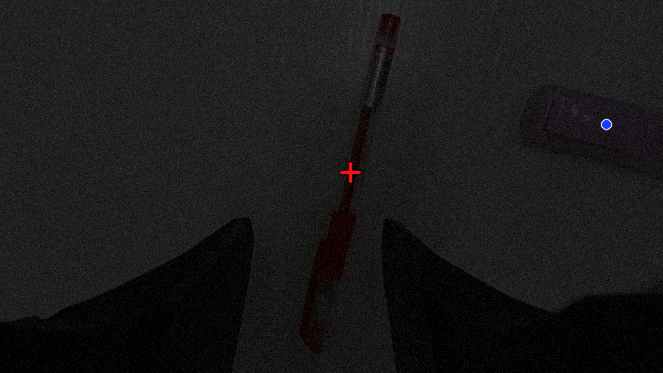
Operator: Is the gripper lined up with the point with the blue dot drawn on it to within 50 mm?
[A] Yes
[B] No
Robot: [B] No
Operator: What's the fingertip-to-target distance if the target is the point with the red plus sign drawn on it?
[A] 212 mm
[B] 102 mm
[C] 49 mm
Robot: [C] 49 mm
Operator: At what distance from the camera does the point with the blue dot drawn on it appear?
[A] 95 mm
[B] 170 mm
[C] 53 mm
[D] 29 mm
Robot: [B] 170 mm
